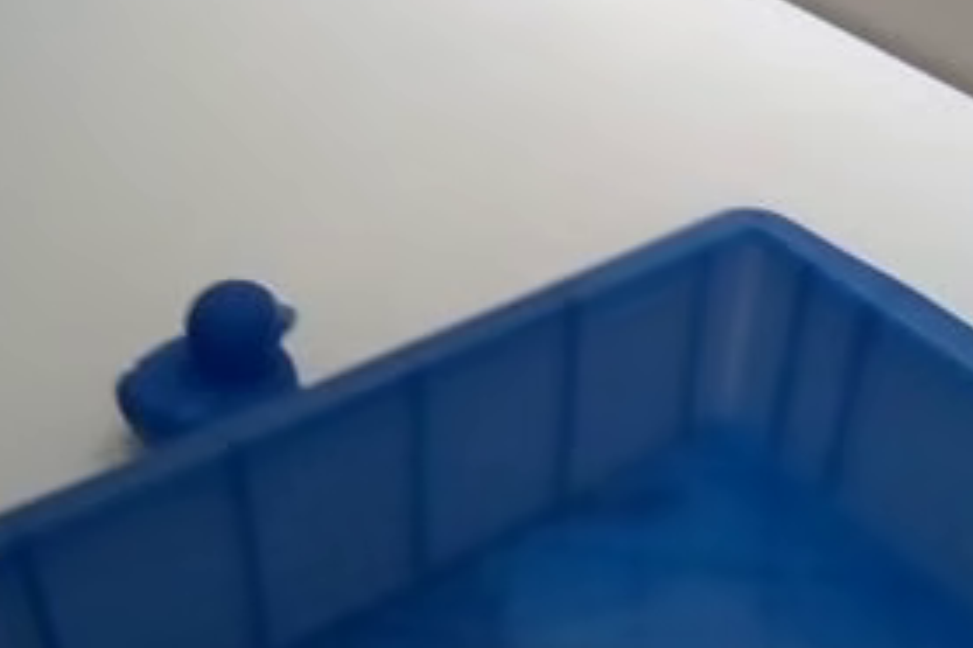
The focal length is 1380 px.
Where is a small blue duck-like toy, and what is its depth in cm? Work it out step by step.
Location: (208, 369)
Edge pixels: (116, 395), (293, 320)
Apparent size = sqrt((293 - 116)^2 + (395 - 320)^2) = 192 px
Actual size: about 5.3 cm
Distance = focal length * actual size / apparent size = 1380 * 5.3 / 192 = 38.1 cm
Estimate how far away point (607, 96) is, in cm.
57.7
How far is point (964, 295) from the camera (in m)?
0.49
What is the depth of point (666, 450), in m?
0.40
